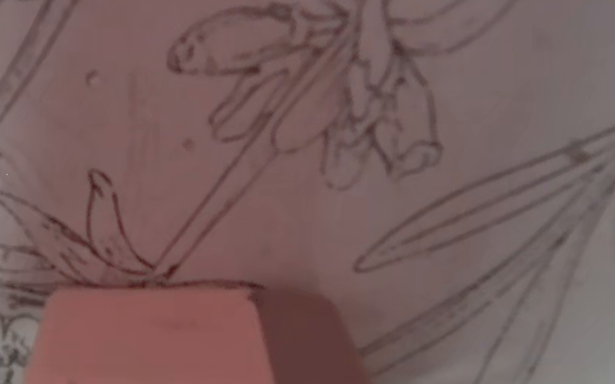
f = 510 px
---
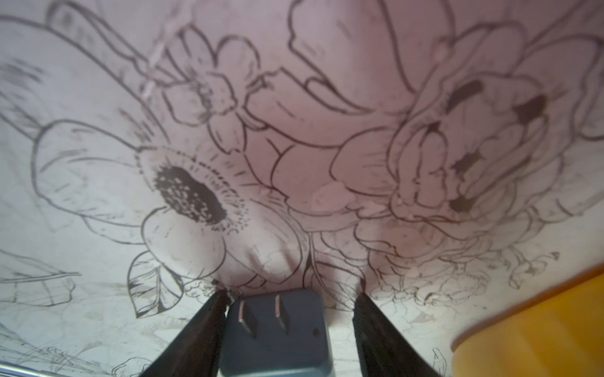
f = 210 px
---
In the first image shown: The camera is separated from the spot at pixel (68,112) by 64 millimeters.
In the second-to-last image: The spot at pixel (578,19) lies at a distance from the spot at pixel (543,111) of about 11 millimeters.
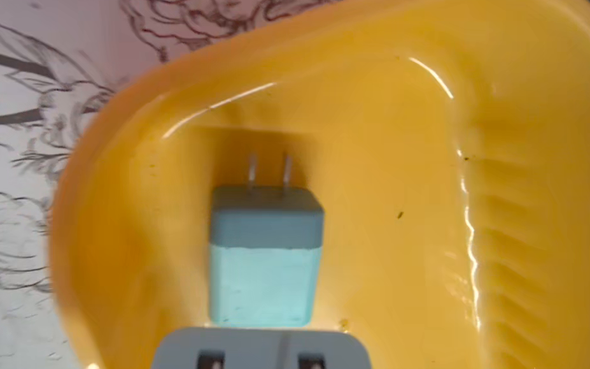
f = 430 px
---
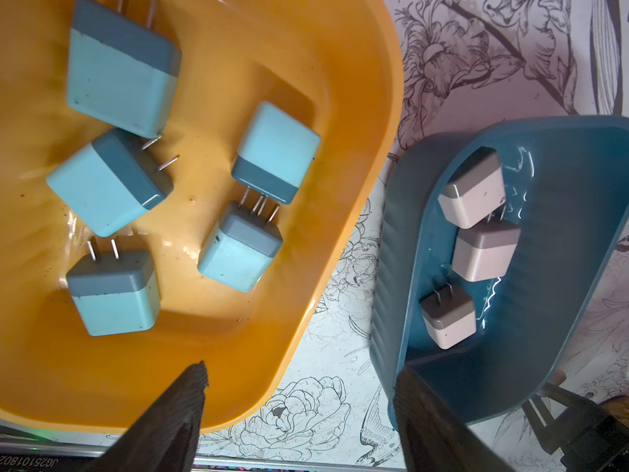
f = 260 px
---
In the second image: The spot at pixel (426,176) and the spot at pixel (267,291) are 76 millimeters apart.
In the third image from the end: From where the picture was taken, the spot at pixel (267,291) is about 94 millimeters away.
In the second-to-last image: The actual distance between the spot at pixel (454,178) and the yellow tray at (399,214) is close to 29 millimeters.
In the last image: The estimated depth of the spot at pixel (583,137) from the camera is 185 millimeters.
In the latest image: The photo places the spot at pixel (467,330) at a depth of 260 millimeters.
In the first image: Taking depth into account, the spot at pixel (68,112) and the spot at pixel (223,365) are 39 millimeters apart.
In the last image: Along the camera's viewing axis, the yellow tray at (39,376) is 146 millimeters out.
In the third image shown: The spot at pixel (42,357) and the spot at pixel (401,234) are 164 millimeters apart.
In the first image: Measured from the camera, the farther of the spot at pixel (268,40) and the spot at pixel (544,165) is the spot at pixel (544,165).
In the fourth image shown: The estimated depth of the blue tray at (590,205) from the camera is 202 millimeters.
